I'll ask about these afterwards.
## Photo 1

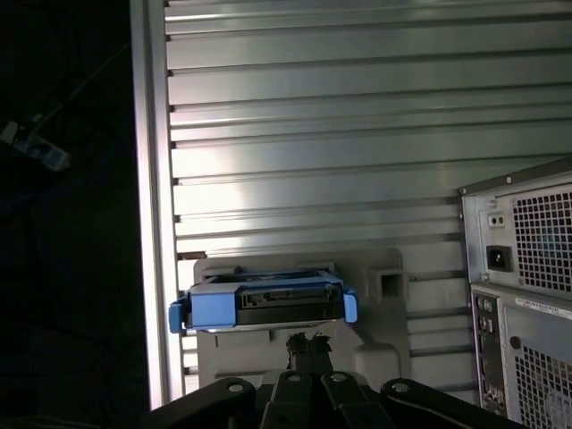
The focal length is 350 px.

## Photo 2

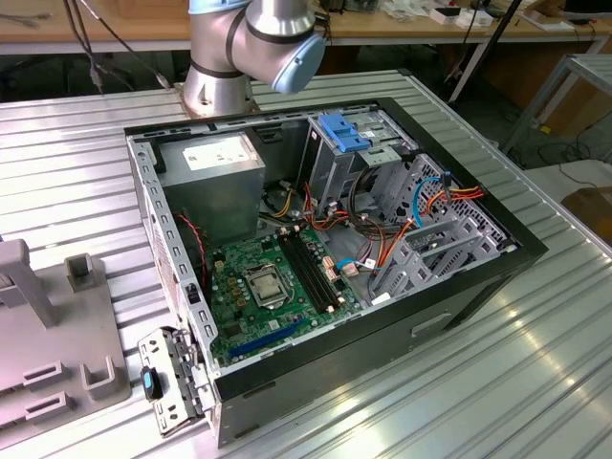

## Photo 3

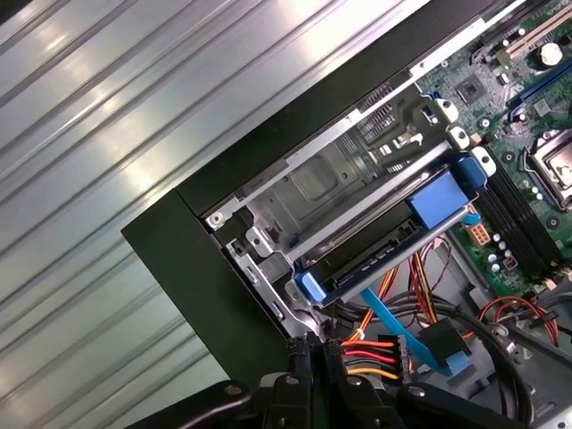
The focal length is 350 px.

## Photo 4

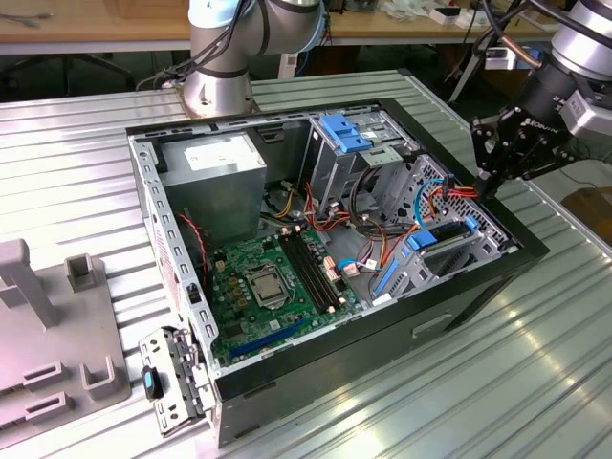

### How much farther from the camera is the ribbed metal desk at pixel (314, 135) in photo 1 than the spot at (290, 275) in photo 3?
18.5 cm

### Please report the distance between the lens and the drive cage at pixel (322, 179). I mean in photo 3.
34.6 cm

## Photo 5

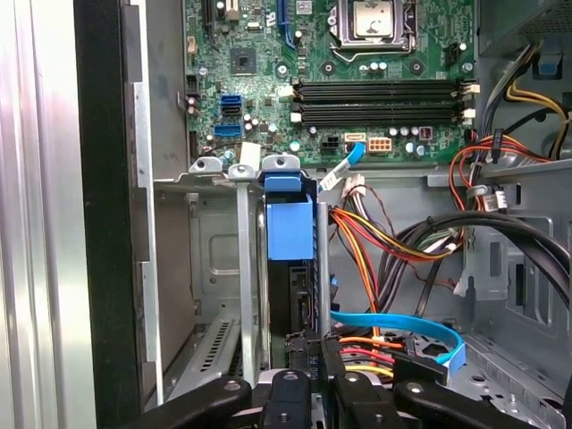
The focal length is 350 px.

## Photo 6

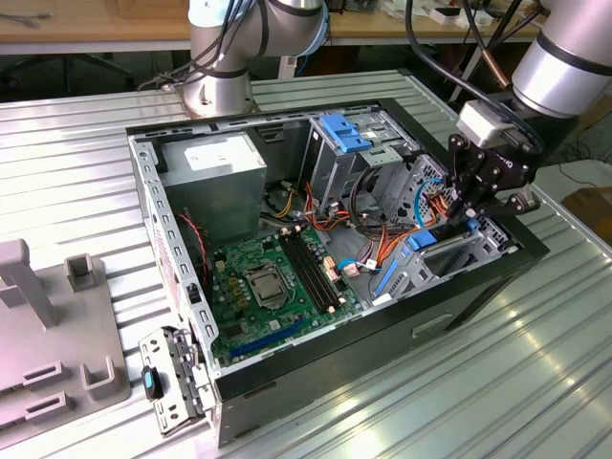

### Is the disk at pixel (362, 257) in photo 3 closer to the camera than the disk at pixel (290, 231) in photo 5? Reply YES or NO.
NO

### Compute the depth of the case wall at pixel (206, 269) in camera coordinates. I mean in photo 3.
17.8 cm

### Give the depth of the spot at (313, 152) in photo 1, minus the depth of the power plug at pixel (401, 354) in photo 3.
19.5 cm

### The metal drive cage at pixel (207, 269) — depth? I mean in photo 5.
32.1 cm

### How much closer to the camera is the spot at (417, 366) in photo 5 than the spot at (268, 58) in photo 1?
26.7 cm

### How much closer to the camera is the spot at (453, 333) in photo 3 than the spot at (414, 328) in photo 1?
22.9 cm

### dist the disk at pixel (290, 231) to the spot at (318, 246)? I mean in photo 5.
1.9 cm

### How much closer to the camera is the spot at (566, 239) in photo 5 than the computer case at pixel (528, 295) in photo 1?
7.6 cm

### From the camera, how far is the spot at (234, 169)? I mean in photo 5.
16.1 cm

